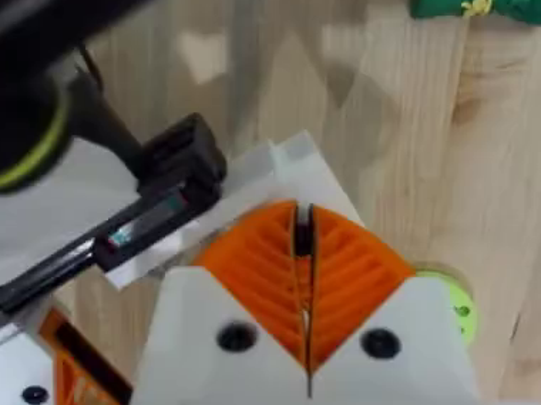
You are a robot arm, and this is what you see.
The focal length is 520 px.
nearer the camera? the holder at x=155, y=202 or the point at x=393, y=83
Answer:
Looks like the holder at x=155, y=202.
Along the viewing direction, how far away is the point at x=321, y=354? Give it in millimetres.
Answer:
The point at x=321, y=354 sits about 137 mm away.
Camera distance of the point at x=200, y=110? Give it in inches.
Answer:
Roughly 14.3 in from the viewpoint.
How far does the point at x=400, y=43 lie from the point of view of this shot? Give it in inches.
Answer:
The point at x=400, y=43 sits about 13.8 in away.
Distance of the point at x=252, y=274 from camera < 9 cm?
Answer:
no
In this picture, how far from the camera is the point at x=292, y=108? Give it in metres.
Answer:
That's 0.365 m.
